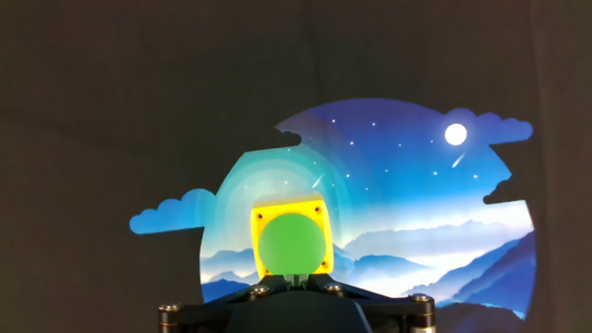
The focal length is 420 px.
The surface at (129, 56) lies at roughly 43.9 centimetres from the camera.
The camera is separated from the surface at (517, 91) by 44.8 centimetres.
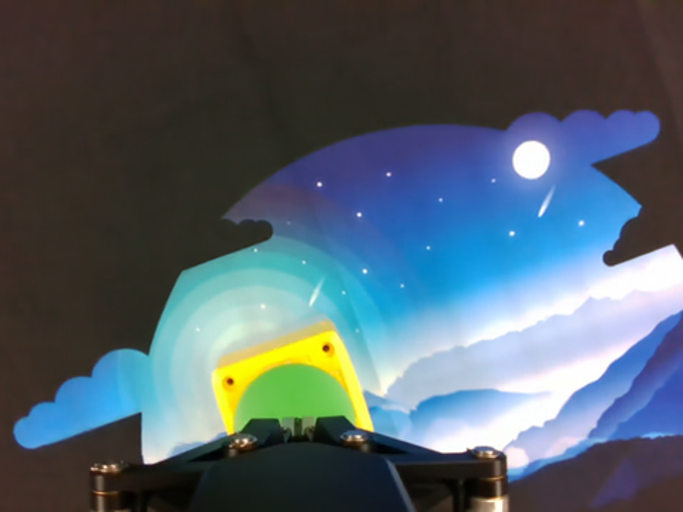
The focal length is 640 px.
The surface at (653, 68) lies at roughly 40.1 centimetres from the camera.
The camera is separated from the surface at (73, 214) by 37.6 centimetres.
